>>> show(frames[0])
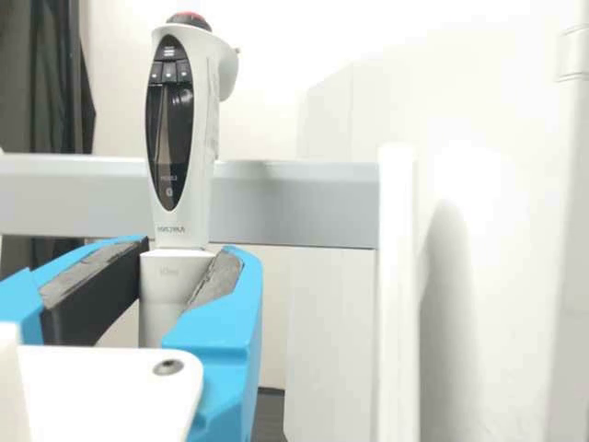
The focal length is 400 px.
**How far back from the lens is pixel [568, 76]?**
About 18.4cm

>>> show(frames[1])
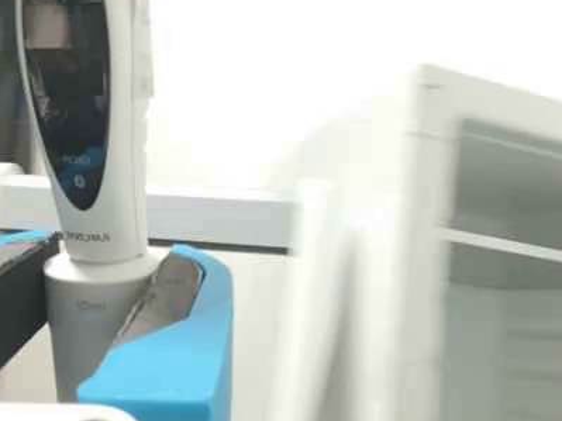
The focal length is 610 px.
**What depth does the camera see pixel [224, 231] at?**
About 48.3cm

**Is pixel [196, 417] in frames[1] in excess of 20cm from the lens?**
No

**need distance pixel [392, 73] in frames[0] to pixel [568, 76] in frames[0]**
About 14.3cm

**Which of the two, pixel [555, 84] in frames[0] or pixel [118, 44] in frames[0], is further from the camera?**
Pixel [118, 44] in frames[0]

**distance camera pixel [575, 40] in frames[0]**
About 18.1cm

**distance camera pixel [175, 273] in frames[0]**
About 12.6cm

